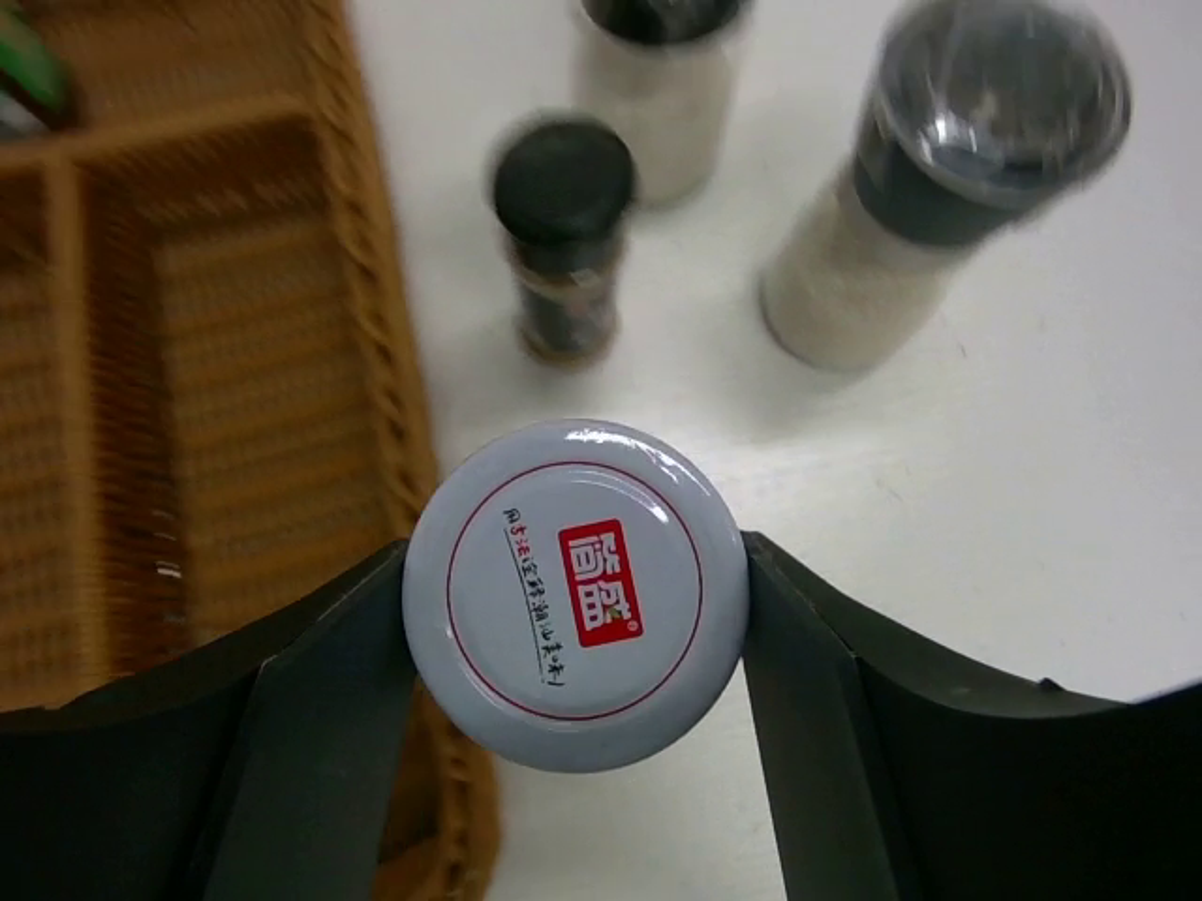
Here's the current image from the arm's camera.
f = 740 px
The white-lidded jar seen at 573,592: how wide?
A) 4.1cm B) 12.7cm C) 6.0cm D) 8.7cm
C)
